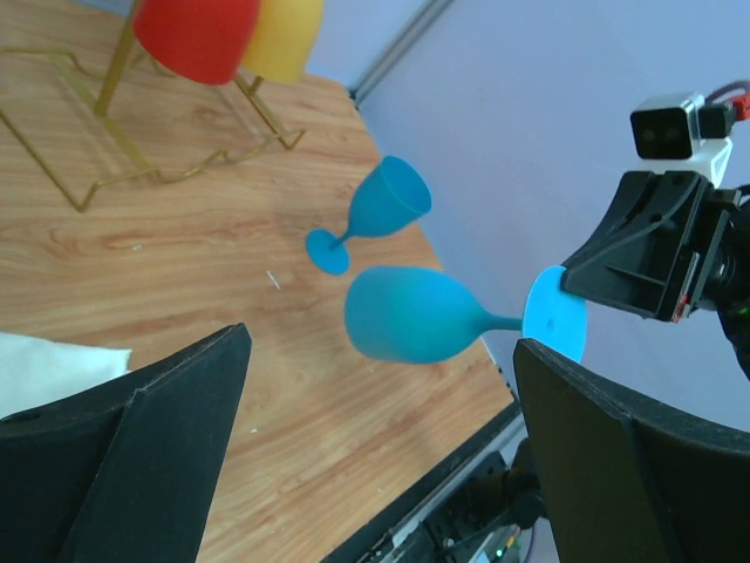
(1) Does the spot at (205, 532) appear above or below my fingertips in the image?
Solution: below
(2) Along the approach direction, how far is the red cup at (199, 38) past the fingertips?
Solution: 27.9 cm
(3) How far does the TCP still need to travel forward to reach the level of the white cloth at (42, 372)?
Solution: 7.9 cm
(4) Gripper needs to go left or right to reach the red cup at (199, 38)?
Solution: left
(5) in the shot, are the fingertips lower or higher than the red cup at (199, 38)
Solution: lower
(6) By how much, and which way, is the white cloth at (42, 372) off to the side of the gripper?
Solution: left: 25.4 cm
